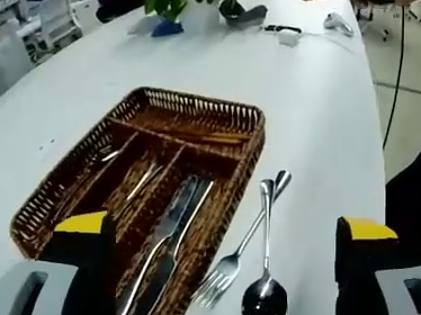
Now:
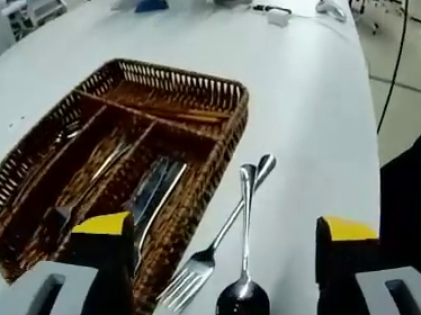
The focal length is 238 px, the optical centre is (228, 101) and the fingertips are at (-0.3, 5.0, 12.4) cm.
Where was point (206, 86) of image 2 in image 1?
[227, 110]
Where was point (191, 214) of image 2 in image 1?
[220, 224]
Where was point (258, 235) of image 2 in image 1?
[277, 241]
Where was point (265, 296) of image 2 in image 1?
[283, 293]
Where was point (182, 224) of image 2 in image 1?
[213, 232]
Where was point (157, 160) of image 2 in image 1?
[186, 179]
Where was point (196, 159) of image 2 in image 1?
[221, 176]
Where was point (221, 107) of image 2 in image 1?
[240, 129]
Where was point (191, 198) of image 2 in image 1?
[220, 210]
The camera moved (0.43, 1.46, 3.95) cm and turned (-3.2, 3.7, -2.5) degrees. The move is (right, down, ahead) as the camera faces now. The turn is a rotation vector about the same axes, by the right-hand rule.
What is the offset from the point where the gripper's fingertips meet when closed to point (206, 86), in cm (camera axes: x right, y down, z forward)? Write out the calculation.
Same point in image 1: (227, 110)
Lens distortion: too large to triangulate
Estimated depth ≈ 33.4 cm
Right of the camera = (x − centre x) × depth ÷ focal length = (206 − 228) × 33.4 ÷ 238 = -3.1 cm
Down from the camera = (y − centre y) × depth ÷ focal length = (86 − 101) × 33.4 ÷ 238 = -2.1 cm
From the fingertips = (right, down, depth) − fingertips = (-3.1, -2.1, 33.4) − (-0.3, 5.0, 12.4) = (-2.8, -7.1, 21.0) cm
Would closing now pinch that exact spot? no
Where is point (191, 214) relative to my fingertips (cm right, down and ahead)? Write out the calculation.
Same point in image 1: (220, 224)
Lens distortion: too large to triangulate
Estimated depth ≈ 19.5 cm
Right of the camera ≈ -3.3 cm
Down from the camera ≈ 10.1 cm
From the fingertips = (right, down, depth) − fingertips = (-3.3, 10.1, 19.5) − (-0.3, 5.0, 12.4) = (-3.0, 5.1, 7.1) cm
Would closing now pinch that exact spot? no
